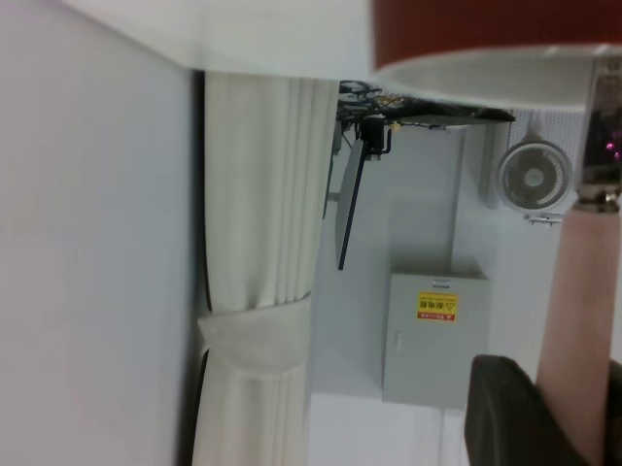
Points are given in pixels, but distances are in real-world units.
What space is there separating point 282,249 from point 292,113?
8.40 inches

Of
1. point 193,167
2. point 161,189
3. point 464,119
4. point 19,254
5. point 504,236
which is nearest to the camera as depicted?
point 19,254

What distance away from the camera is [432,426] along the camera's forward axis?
14.167ft

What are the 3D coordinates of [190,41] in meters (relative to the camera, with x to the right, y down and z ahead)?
(-0.116, -0.200, 0.602)

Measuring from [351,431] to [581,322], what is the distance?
4593mm

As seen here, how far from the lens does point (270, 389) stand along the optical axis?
0.983 metres

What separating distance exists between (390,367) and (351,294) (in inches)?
24.41

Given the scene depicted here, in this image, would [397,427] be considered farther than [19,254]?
Yes

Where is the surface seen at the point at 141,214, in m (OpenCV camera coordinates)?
(-0.198, -0.029, 0.715)

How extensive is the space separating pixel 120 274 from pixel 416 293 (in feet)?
12.547

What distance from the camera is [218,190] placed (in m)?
0.908

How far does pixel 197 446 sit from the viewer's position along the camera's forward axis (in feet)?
3.259

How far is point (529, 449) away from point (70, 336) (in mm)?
545

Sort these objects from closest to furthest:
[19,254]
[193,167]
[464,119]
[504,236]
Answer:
1. [19,254]
2. [193,167]
3. [464,119]
4. [504,236]

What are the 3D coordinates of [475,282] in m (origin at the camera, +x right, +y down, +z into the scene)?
(1.215, 0.323, 4.246)

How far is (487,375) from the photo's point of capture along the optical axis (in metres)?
0.114

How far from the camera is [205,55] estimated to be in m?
0.689

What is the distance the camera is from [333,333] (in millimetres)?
4442

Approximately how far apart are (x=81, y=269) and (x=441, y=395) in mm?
4132

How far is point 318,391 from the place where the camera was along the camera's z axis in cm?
449.5

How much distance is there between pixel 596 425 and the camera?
0.376 ft

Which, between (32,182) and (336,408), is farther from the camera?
(336,408)

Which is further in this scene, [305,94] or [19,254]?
[305,94]
